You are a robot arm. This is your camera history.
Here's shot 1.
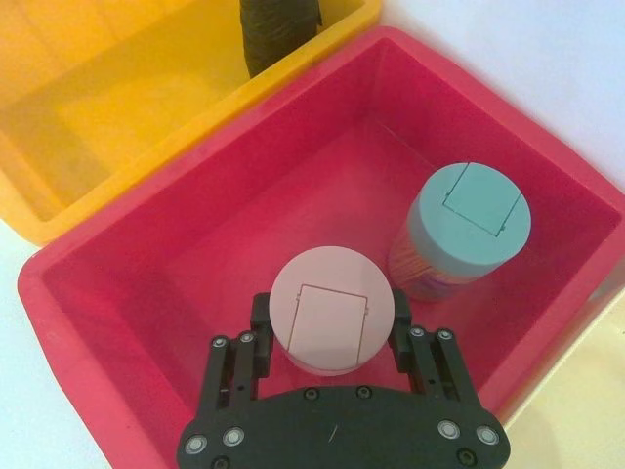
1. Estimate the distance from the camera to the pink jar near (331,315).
149 mm
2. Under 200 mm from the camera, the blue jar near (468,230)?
yes
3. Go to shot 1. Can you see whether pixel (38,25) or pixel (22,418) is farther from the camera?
pixel (38,25)
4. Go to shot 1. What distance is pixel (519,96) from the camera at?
210 mm
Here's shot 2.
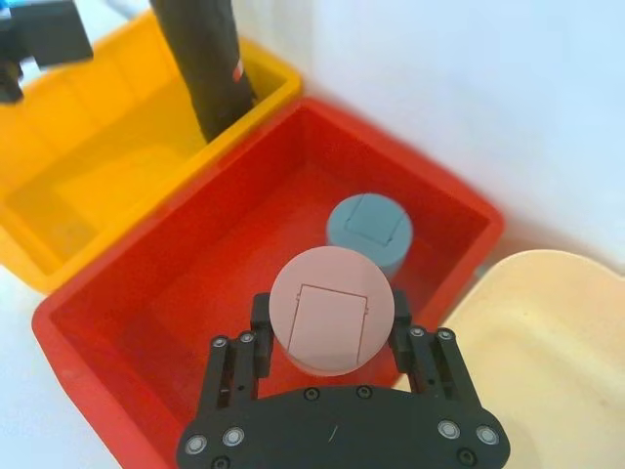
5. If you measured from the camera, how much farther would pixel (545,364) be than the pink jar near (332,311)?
112 mm
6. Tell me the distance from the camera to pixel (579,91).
178 mm
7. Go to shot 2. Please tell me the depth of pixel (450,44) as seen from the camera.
207 mm
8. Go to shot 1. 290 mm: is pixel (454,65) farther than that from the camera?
no
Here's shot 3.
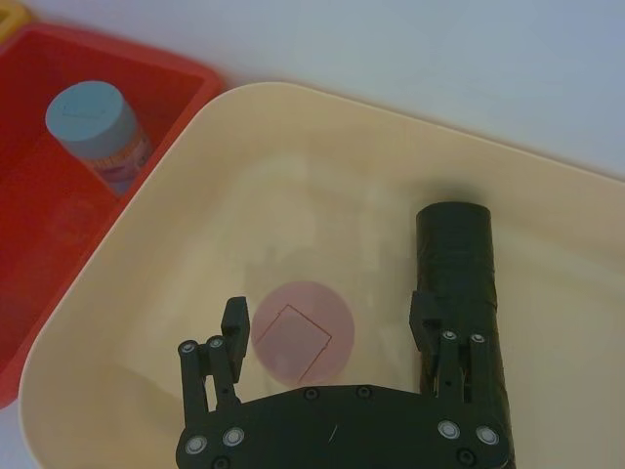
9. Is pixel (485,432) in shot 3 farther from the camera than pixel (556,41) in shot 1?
no
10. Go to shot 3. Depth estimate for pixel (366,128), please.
258 mm
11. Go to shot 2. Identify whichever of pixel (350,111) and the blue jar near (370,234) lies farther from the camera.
pixel (350,111)
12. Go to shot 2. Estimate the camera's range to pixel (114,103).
365 mm
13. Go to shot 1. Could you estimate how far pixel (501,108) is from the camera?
207 mm
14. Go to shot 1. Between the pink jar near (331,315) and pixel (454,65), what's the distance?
162 mm
